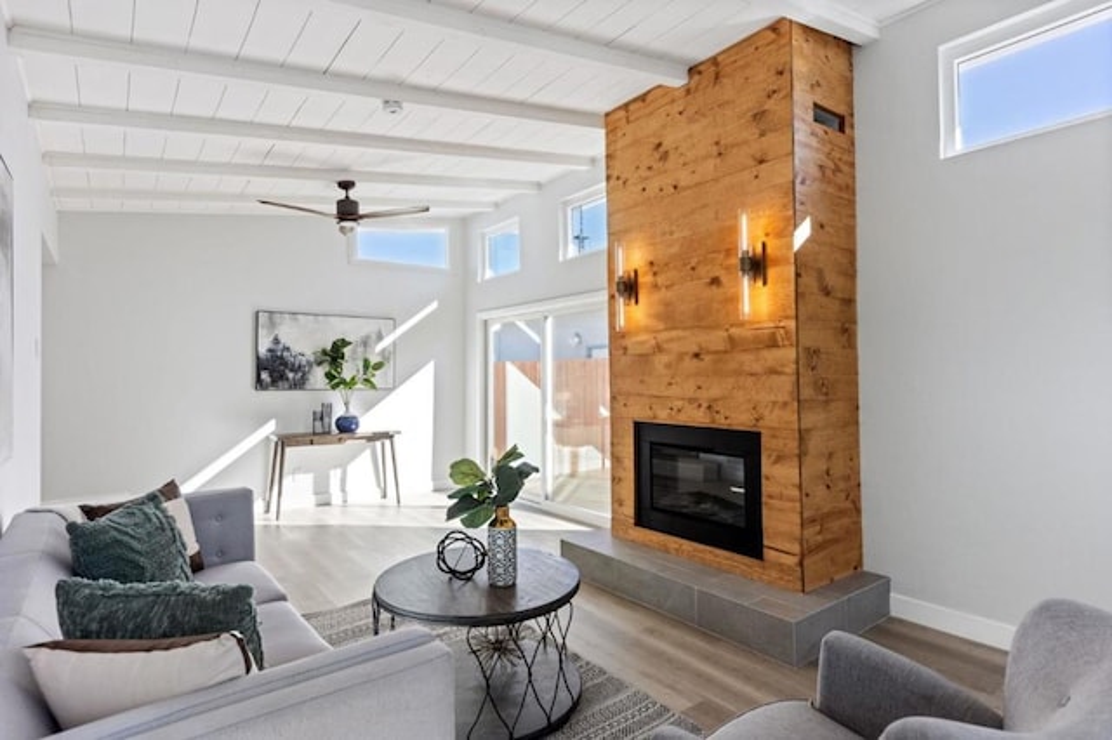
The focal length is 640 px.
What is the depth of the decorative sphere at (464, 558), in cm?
268.5
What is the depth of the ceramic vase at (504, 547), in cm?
248.6
